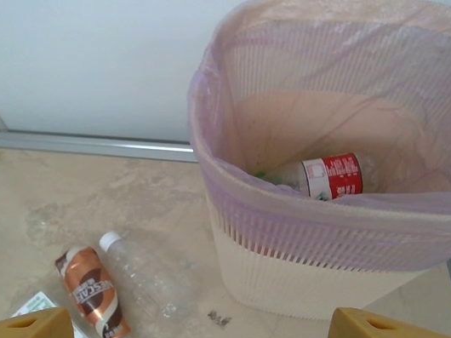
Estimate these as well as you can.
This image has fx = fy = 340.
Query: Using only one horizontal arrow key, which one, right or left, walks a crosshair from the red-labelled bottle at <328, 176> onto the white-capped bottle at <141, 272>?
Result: left
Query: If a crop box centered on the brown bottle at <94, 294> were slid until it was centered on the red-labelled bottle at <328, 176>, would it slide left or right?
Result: right
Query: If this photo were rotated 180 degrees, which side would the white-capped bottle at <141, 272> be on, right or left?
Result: right
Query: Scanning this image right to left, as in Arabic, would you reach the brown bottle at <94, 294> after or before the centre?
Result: after
